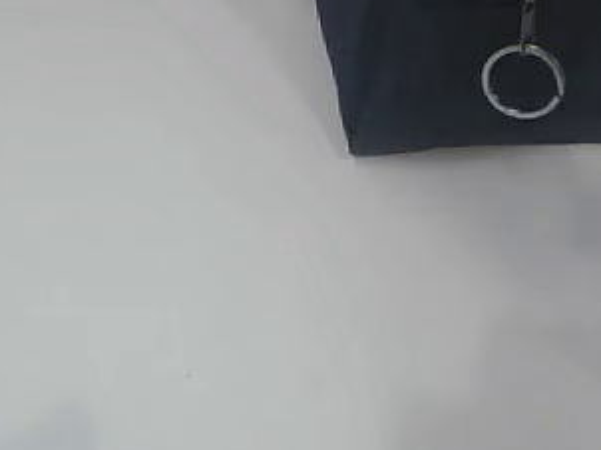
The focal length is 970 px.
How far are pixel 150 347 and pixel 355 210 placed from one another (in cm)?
10.1

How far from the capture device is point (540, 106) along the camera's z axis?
0.348m

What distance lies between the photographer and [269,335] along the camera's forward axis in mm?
353

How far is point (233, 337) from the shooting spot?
0.352 metres

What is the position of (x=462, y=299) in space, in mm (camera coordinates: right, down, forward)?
(61, 28, 365)

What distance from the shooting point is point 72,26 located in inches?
18.07

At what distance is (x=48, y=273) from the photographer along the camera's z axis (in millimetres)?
370

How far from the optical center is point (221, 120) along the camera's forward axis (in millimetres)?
424

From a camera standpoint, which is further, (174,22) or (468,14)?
(174,22)

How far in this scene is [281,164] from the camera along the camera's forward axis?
408 millimetres

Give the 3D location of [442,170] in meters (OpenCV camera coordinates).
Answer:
(0.059, -0.022, 0.407)

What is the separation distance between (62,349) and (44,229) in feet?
0.189

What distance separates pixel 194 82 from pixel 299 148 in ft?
0.201

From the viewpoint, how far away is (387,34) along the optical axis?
1.122 feet

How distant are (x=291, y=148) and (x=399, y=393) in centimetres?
12.4

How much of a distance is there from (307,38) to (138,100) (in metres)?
0.086

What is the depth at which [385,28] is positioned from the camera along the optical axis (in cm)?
34.2

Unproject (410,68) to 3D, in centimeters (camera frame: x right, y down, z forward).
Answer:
(3.8, -5.4, 34.5)

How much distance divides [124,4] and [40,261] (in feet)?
0.503
